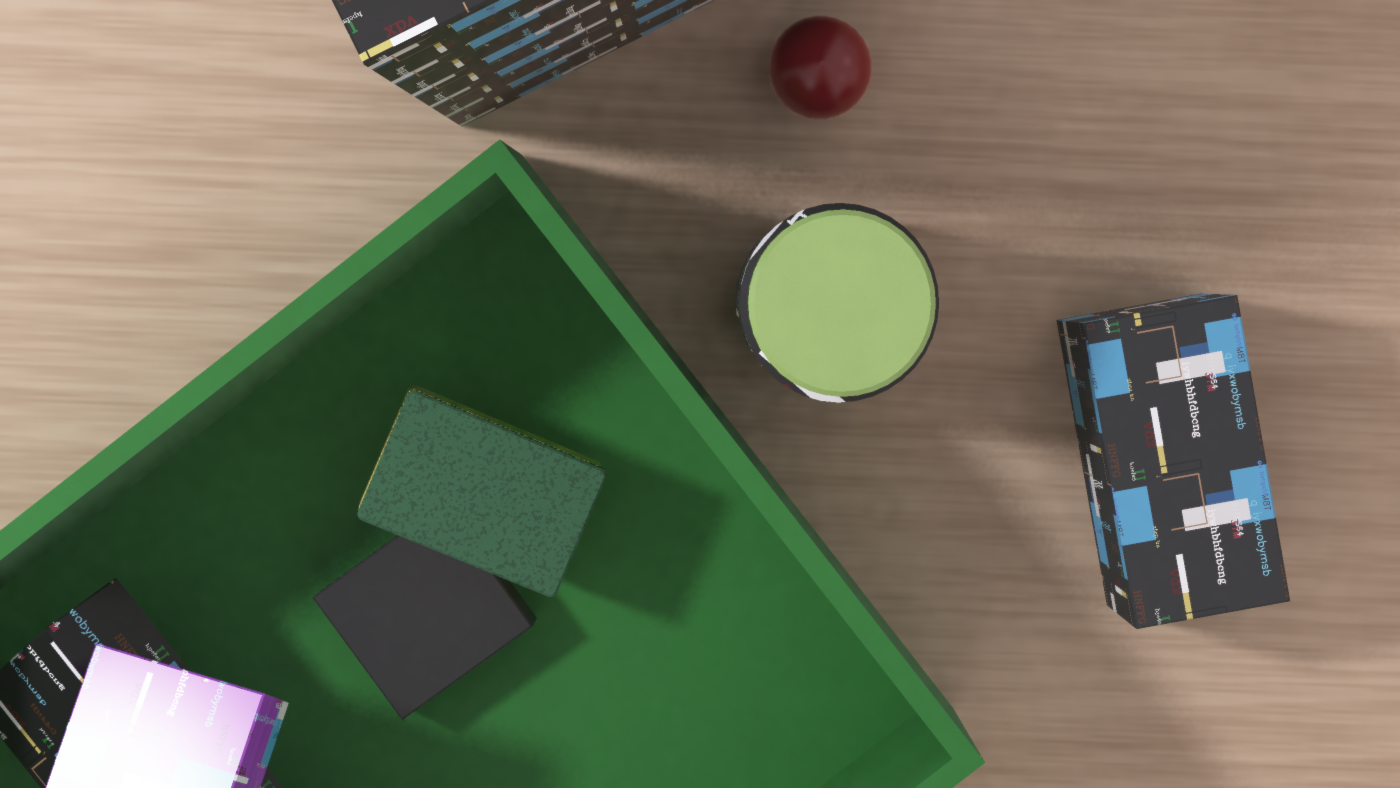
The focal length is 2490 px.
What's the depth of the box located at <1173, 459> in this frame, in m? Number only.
0.988
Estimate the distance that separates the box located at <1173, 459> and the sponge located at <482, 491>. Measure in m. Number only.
0.276
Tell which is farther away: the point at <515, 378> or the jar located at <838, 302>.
point at <515, 378>
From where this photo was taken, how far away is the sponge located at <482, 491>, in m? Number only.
0.999
